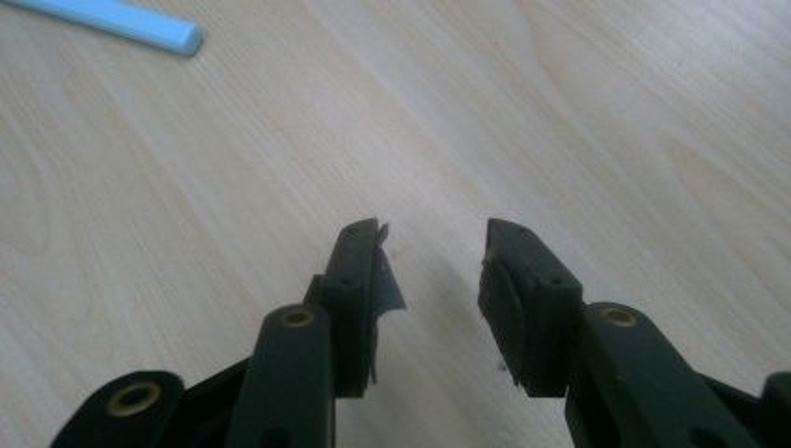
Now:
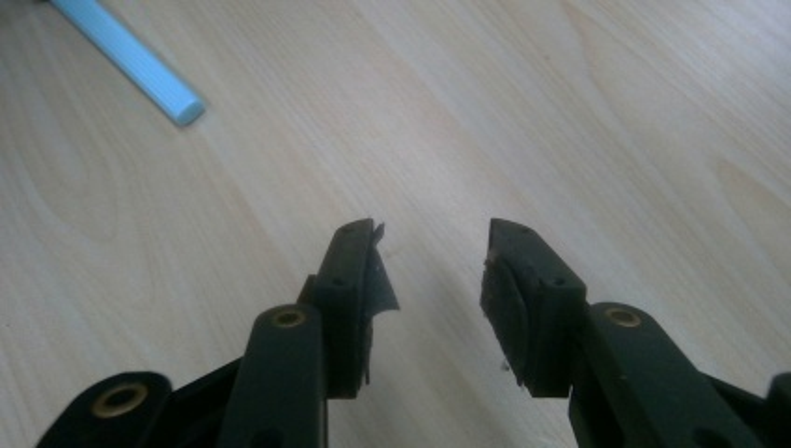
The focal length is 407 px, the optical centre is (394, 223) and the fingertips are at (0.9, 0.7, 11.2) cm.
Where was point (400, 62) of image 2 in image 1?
[345, 54]
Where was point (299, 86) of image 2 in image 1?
[240, 82]
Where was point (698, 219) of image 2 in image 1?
[653, 201]
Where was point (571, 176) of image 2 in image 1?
[525, 163]
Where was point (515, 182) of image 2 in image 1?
[470, 172]
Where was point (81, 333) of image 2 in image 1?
[10, 352]
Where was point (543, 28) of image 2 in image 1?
[491, 15]
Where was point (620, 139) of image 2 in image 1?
[571, 123]
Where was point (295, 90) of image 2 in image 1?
[236, 86]
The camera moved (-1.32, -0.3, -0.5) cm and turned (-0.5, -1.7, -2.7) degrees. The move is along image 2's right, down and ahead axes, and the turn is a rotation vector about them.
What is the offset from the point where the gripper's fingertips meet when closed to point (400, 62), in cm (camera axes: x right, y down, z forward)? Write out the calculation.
In image 1: (345, 54)
Lens distortion: small
Without the rotation = (345, 54) rotated by (0.5, 1.7, 2.7) degrees = (365, 48)
Disparity in x = 365 - 400 = -35 px
Pixels from centre = 365 - 394 = -29 px
Depth = (focal length × move right - pixels from centre × move ahead) / disparity = (407 × (-1.32) - (-29) × (-0.5)) / (-35) = (-537.24 - 14.5) / (-35) = -551.74 / (-35) = 15.8 cm
Right of the camera = (x - centre x) × depth / focal length = (400 - 394) × 15.8 / 407 = 0.2 cm
Down from the camera = (y - centre y) × depth / focal length = (62 - 223) × 15.8 / 407 = -6.3 cm
From the fingertips = (right, down, depth) - fingertips = (0.2, -6.3, 15.8) - (0.9, 0.7, 11.2) = (-0.7, -7.0, 4.6) cm
Between the fingers? no
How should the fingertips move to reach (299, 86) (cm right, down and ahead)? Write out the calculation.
In image 1: (240, 82)
Lens distortion: small
Without the rotation = (240, 82) rotated by (0.5, 1.7, 2.7) degrees = (260, 73)
Disparity in x = 260 - 299 = -39 px
Pixels from centre = 260 - 394 = -134 px
Depth = (focal length × move right - pixels from centre × move ahead) / disparity = (407 × (-1.32) - (-134) × (-0.5)) / (-39) = (-537.24 - 67) / (-39) = -604.24 / (-39) = 15.5 cm
Right of the camera = (x - centre x) × depth / focal length = (299 - 394) × 15.5 / 407 = -3.6 cm
Down from the camera = (y - centre y) × depth / focal length = (86 - 223) × 15.5 / 407 = -5.2 cm
From the fingertips = (right, down, depth) - fingertips = (-3.6, -5.2, 15.5) - (0.9, 0.7, 11.2) = (-4.5, -5.9, 4.3) cm
Between the fingers? no
